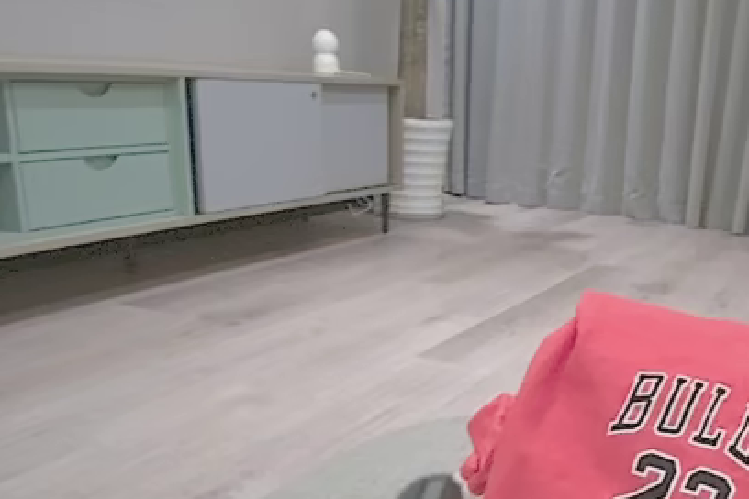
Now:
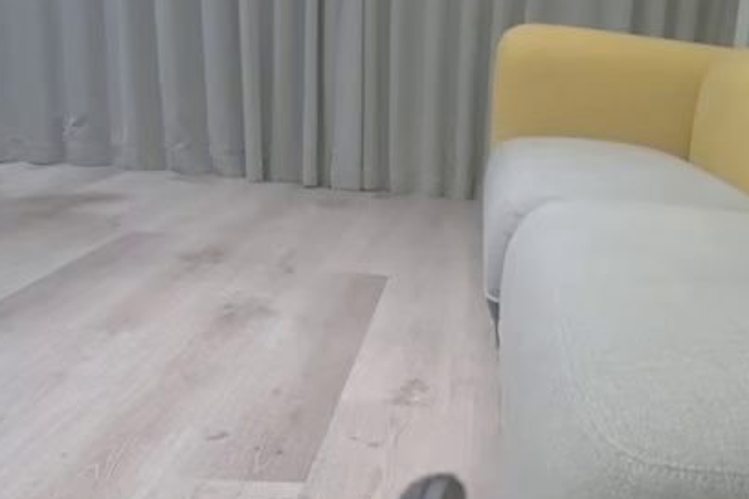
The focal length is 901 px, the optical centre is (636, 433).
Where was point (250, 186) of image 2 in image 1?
[688, 231]
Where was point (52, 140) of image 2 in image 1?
[537, 187]
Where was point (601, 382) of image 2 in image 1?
out of view
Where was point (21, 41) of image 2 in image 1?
[525, 105]
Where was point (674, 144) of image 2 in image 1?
out of view
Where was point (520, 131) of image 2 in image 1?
out of view
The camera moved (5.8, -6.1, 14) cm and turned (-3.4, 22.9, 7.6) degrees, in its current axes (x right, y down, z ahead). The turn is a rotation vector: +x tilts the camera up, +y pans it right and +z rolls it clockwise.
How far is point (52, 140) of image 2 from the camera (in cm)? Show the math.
Same point in image 1: (537, 187)
Lens distortion: too large to triangulate
Estimated depth ≈ 316.4 cm
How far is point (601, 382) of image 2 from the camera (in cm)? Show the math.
Same point in image 1: out of view, so can't triangulate
Estimated depth ≈ 71.9 cm
